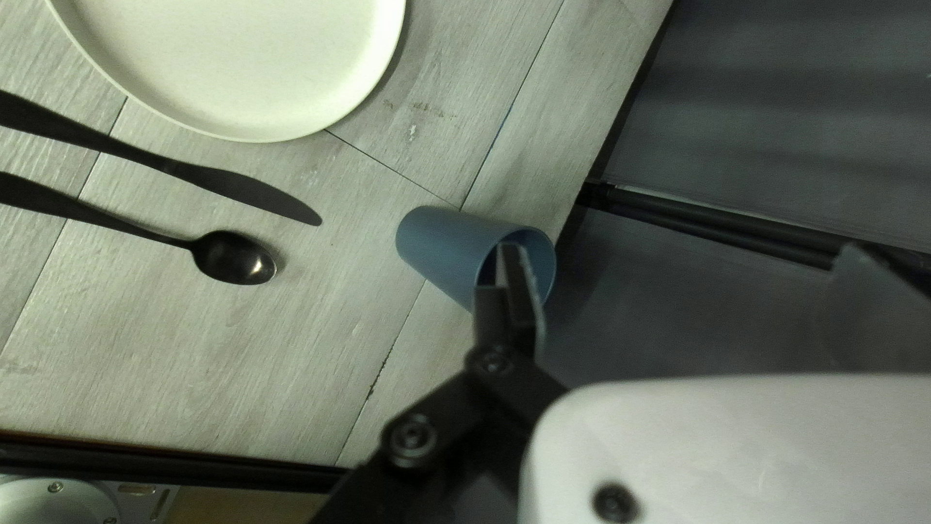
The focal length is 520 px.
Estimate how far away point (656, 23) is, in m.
0.669
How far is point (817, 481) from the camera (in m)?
0.068
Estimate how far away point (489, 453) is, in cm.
11.1
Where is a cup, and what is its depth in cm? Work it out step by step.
Position in the image: (450, 246)
Endpoints: (463, 306), (484, 218)
Apparent size = sqrt((484 - 463)**2 + (306 - 218)**2) = 90 px
Actual size ~ 7.8 cm
Depth = focal length * actual size / apparent size = 520 * 7.8 / 90 = 45.1 cm
